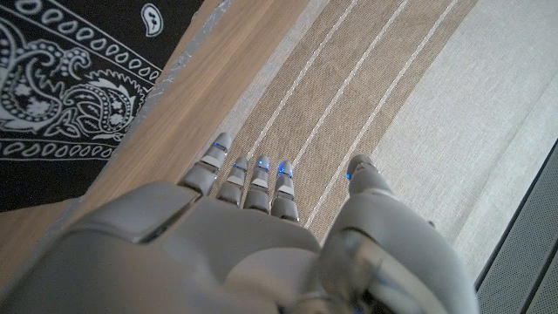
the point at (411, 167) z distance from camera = 536 mm
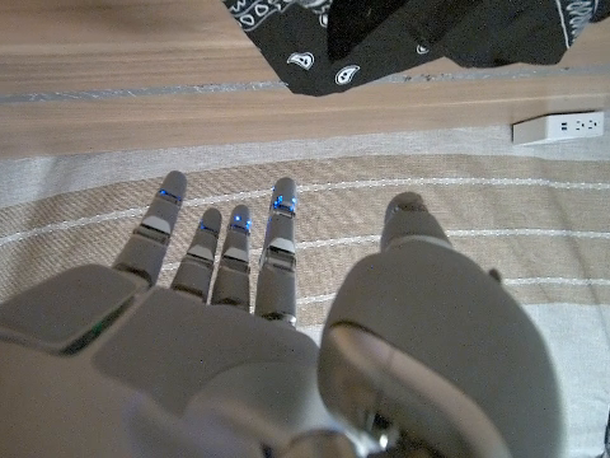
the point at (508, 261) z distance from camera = 726 mm
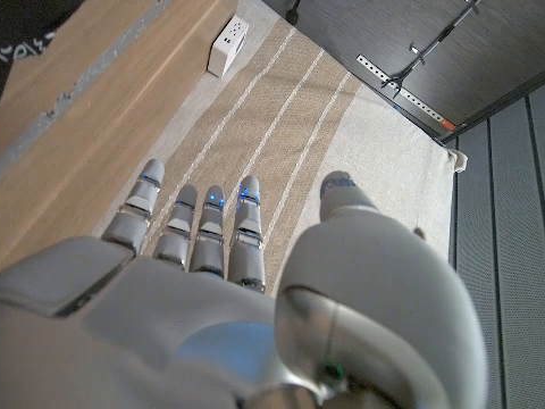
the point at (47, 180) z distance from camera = 256 mm
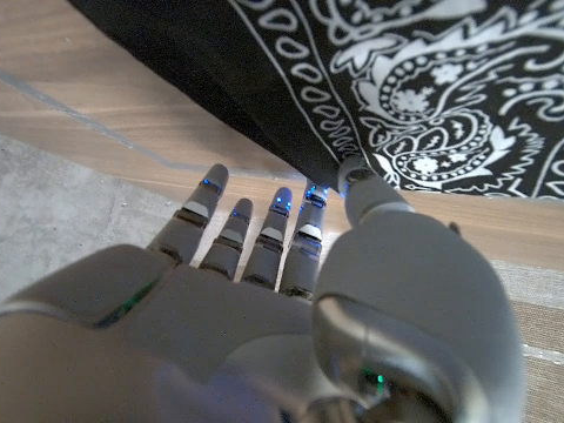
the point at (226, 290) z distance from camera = 71 mm
